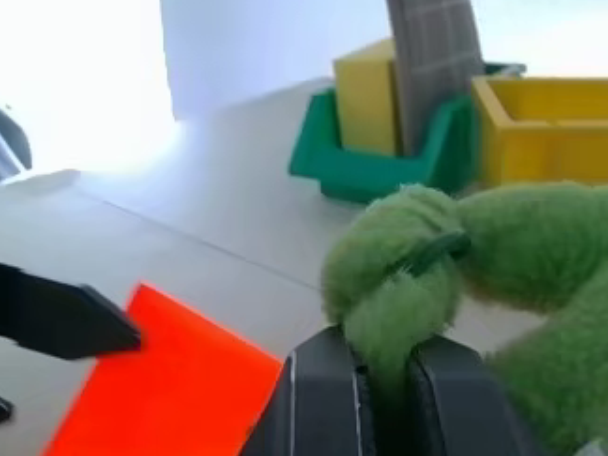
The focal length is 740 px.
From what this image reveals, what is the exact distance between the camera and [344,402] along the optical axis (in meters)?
0.07

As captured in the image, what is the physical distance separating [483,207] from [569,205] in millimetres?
11

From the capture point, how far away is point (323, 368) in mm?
79

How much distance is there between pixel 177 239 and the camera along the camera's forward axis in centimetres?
54.7

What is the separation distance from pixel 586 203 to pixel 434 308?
0.03 m

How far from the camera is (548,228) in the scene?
0.319 ft

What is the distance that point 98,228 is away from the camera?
589 millimetres

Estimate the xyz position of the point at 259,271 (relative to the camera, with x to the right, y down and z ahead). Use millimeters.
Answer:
(-29, 29, 486)

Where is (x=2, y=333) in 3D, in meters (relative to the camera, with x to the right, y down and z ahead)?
(-0.109, 0.038, 0.268)

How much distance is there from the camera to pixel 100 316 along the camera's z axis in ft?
0.86

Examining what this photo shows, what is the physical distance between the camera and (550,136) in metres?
0.47

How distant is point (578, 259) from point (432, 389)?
3.2 cm

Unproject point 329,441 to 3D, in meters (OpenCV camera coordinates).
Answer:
(0.002, 0.019, 0.066)

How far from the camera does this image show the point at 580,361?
8.7 centimetres

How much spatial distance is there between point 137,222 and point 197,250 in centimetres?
8.5

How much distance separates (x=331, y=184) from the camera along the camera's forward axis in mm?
587

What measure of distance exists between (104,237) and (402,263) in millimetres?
501
